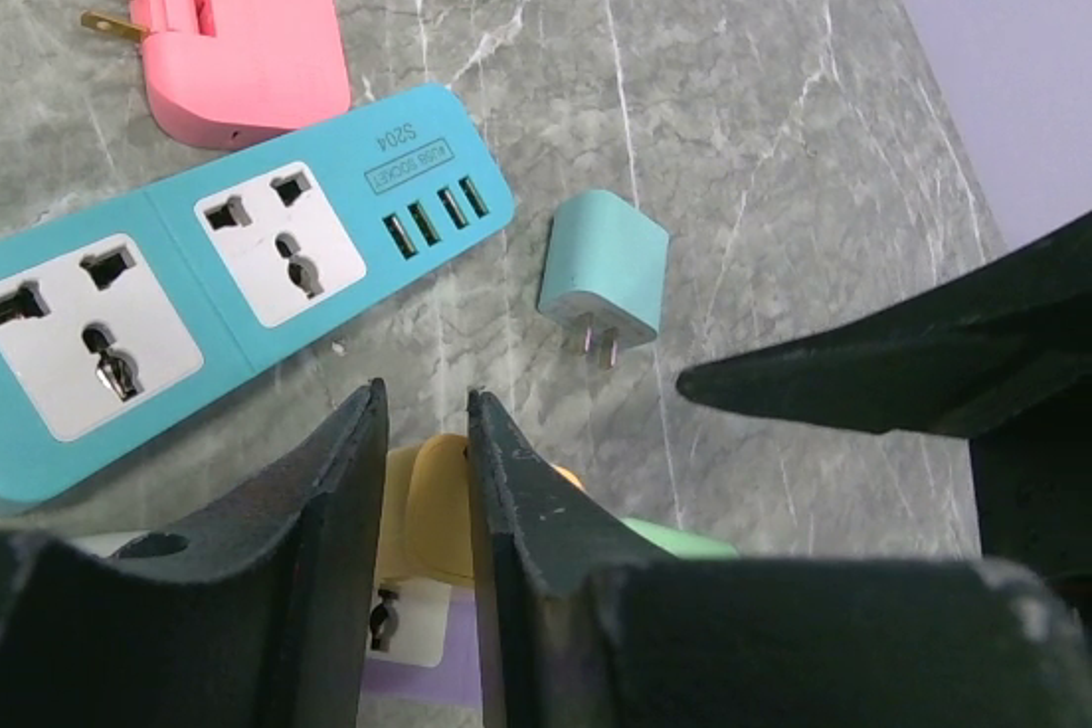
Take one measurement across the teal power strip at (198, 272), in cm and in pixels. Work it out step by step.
Real size ≈ 4.8 cm
Edges: (151, 184), (254, 376)
Size in the image = √((254 - 151)² + (376 - 184)²) = 218 px
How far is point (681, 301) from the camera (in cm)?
32.6
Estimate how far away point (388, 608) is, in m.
0.18
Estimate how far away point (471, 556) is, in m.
0.15
